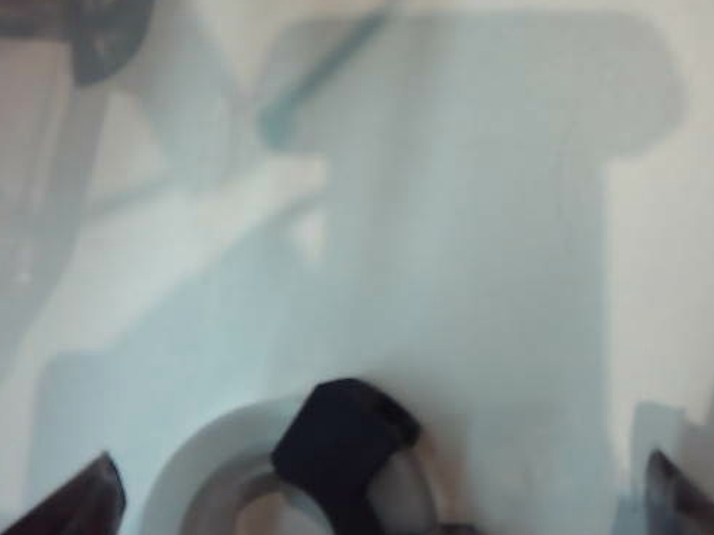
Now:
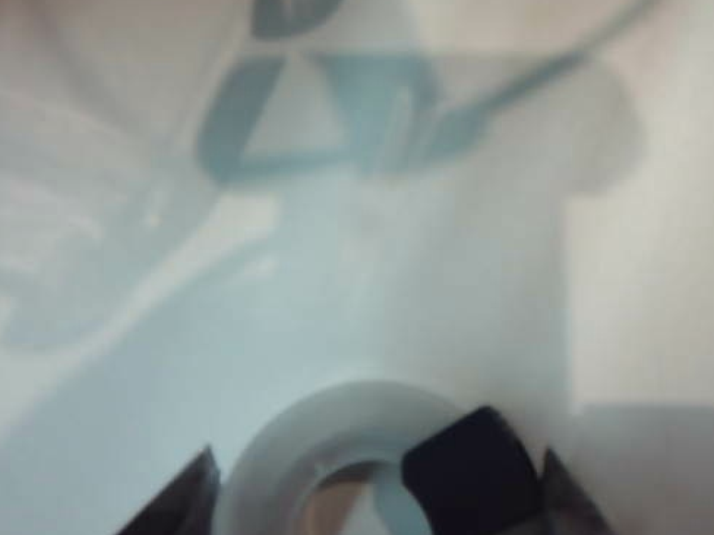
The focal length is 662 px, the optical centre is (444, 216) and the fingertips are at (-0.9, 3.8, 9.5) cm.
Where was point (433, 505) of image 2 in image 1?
[314, 485]
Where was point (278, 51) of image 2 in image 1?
[101, 93]
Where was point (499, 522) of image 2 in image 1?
[368, 473]
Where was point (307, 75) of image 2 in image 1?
[128, 109]
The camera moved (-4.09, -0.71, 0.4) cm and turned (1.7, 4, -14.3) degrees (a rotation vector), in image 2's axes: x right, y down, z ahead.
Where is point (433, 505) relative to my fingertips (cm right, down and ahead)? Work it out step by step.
In image 1: (314, 485)
Lens distortion: small
With the camera's turn undone = (314, 485) rotated by (-1.7, -4, 14.3) degrees = (196, 466)
Shift in x = 196 - 433 = -237 px
Pixels from centre = 196 - 444 = -248 px
Depth = (focal length × move right - pixels from centre × move ahead) / shift = (662 × (-4.09) - (-248) × 0.4) / (-237) = (-2707.58 - (-99.2)) / (-237) = -2608.38 / (-237) = 11.0 cm
Right of the camera = (x - centre x) × depth / focal length = (433 - 444) × 11.0 / 662 = -0.2 cm
Down from the camera = (y - centre y) × depth / focal length = (505 - 216) × 11.0 / 662 = 4.8 cm
Offset = (right, down, depth) - fingertips = (-0.2, 4.8, 11.0) - (-0.9, 3.8, 9.5) = (0.7, 1.0, 1.5) cm
Between the fingers? maybe
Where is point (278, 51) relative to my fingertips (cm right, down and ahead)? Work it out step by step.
In image 1: (101, 93)
Lens distortion: small
With the camera's turn undone = (101, 93) rotated by (-1.7, -4, 14.3) degrees = (84, 20)
Shift in x = 84 - 278 = -194 px
Pixels from centre = 84 - 444 = -360 px
Depth = (focal length × move right - pixels from centre × move ahead) / shift = (662 × (-4.09) - (-360) × 0.4) / (-194) = (-2707.58 - (-144)) / (-194) = -2563.58 / (-194) = 13.2 cm
Right of the camera = (x - centre x) × depth / focal length = (278 - 444) × 13.2 / 662 = -3.3 cm
Down from the camera = (y - centre y) × depth / focal length = (51 - 216) × 13.2 / 662 = -3.3 cm
Offset = (right, down, depth) - fingertips = (-3.3, -3.3, 13.2) - (-0.9, 3.8, 9.5) = (-2.4, -7.1, 3.7) cm
Between the fingers? no
